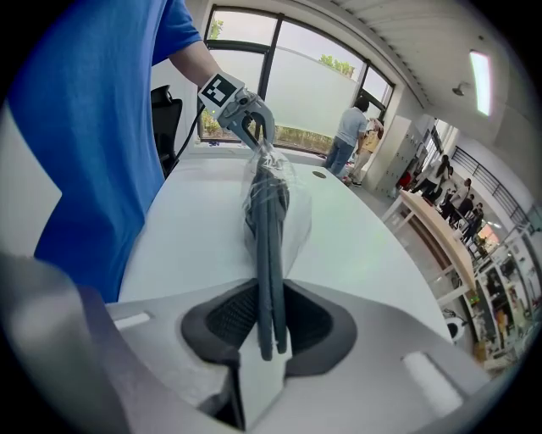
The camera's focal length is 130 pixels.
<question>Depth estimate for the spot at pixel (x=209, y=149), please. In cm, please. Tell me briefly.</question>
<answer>About 162.4 cm from the camera.</answer>
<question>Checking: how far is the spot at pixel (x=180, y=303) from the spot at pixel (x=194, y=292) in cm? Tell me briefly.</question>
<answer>2.5 cm</answer>
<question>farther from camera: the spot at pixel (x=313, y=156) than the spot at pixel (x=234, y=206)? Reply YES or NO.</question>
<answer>YES</answer>
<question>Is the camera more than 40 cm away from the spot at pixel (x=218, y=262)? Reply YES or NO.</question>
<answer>NO</answer>
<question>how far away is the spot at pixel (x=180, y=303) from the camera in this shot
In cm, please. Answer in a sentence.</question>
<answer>That's 12.2 cm.</answer>
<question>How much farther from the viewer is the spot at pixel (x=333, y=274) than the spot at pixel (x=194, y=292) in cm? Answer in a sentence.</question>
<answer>Depth difference is 5.8 cm.</answer>
